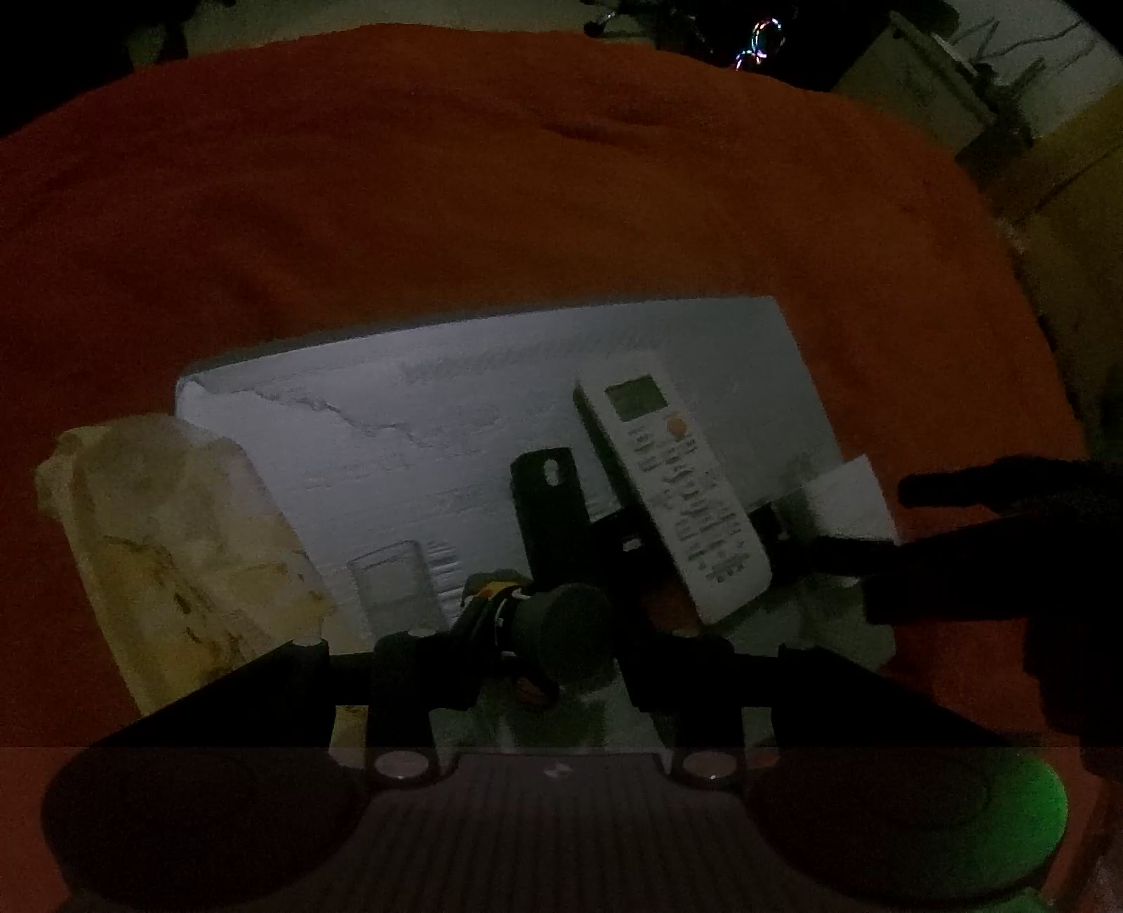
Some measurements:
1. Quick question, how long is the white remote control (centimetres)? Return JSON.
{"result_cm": 13.5}
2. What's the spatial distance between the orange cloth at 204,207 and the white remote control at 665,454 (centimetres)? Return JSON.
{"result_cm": 35.5}
